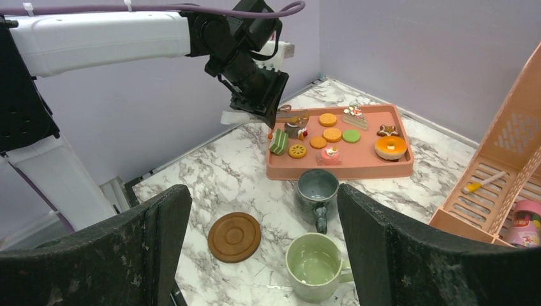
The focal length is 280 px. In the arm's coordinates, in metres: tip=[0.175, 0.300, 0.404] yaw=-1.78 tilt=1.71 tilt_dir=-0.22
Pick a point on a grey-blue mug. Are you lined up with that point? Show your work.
Grey-blue mug: at (316, 188)
Spot straight below the gripper: below the picture
Error right in the picture ≈ 0.056 m
Error up in the picture ≈ 0.261 m
Picture right, in the arm's axes = (cos(yaw), sin(yaw)) = (cos(-1.78), sin(-1.78)) = (-0.208, -0.978)
Picture up, in the arm's axes = (-sin(yaw), cos(yaw)) = (0.978, -0.208)
Move = error right × picture right + error up × picture up = 0.056 × (-0.208, -0.978) + 0.261 × (0.978, -0.208) = (0.244, -0.109) m
Target = tip + move = (0.175, 0.300) + (0.244, -0.109) = (0.419, 0.191) m
Distance to move = √(0.244² + (-0.109)²) = 0.267 m
Lined up (within 0.02 m)? 0.267 ≥ 0.02, so no
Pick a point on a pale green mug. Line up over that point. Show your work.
Pale green mug: at (316, 264)
Spot straight below the gripper: below the picture
Error right in the picture ≈ 0.041 m
Error up in the picture ≈ 0.131 m
Picture right, in the arm's axes = (cos(yaw), sin(yaw)) = (cos(-1.78), sin(-1.78)) = (-0.208, -0.978)
Picture up, in the arm's axes = (-sin(yaw), cos(yaw)) = (0.978, -0.208)
Move = error right × picture right + error up × picture up = 0.041 × (-0.208, -0.978) + 0.131 × (0.978, -0.208) = (0.120, -0.067) m
Target = tip + move = (0.175, 0.300) + (0.120, -0.067) = (0.295, 0.233) m
Distance to move = √(0.120² + (-0.067)²) = 0.137 m
Lined up before moving (within 0.02 m)? 0.137 ≥ 0.02, so no
